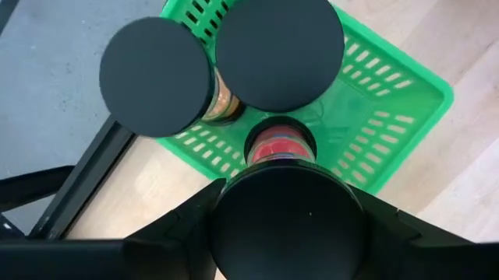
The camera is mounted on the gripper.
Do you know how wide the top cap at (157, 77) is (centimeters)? 4.3
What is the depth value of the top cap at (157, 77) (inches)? 3.7
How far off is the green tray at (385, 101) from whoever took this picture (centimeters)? 16.6
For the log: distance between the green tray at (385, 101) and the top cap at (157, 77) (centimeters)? 14.3
